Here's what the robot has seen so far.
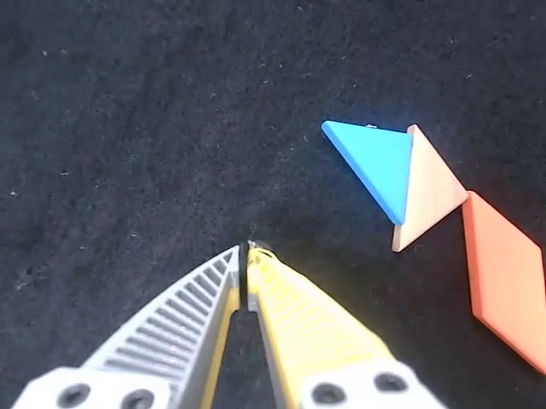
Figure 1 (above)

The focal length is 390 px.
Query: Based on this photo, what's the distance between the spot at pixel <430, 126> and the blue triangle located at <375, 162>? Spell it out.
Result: Three centimetres
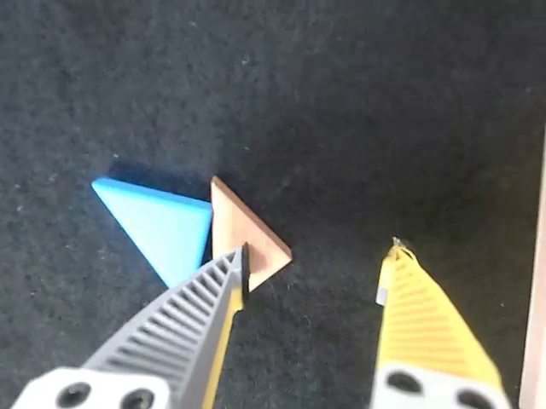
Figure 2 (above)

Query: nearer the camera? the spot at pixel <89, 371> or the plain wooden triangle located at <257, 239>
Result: The spot at pixel <89, 371>
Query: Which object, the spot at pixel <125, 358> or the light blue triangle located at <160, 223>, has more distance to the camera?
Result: The light blue triangle located at <160, 223>
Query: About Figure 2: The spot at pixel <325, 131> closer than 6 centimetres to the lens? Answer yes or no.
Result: No
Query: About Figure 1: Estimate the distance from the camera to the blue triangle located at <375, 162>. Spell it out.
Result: Fifteen centimetres
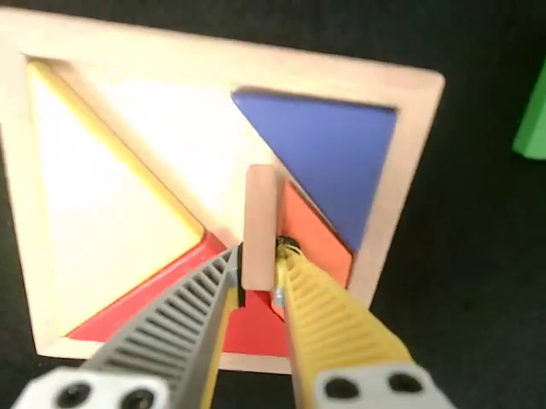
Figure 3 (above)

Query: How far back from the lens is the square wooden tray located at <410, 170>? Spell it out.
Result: Twelve centimetres
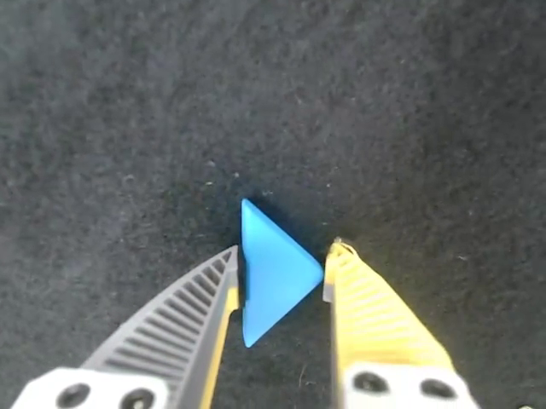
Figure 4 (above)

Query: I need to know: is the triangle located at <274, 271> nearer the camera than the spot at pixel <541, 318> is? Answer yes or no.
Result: Yes
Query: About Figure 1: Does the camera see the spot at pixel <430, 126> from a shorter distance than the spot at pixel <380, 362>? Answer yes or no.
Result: No
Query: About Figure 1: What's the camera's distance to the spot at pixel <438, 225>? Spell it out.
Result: Sixteen centimetres
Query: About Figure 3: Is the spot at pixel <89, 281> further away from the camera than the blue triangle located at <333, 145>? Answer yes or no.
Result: Yes
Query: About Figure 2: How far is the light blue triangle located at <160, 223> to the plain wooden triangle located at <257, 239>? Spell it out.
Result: Three centimetres
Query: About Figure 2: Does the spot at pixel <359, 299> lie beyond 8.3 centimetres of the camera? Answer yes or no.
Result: Yes
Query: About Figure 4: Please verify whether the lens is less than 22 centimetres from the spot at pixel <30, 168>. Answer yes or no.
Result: Yes
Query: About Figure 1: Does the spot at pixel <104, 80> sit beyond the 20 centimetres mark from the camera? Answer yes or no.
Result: No
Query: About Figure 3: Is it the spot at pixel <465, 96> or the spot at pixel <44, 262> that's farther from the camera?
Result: The spot at pixel <44, 262>
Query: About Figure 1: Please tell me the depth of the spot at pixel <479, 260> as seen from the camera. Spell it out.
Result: Fifteen centimetres
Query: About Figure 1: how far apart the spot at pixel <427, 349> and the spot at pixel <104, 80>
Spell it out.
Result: Sixteen centimetres
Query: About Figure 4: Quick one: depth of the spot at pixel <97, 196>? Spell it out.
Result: Eleven centimetres
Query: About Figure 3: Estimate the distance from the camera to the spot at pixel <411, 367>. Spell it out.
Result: Seven centimetres
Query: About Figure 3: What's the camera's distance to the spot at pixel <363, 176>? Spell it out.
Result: Twelve centimetres
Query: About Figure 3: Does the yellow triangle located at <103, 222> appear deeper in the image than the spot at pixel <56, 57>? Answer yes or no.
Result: Yes
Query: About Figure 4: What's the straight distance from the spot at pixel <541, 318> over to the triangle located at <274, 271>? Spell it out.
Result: Ten centimetres
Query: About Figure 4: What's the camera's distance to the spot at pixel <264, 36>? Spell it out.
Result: Nine centimetres
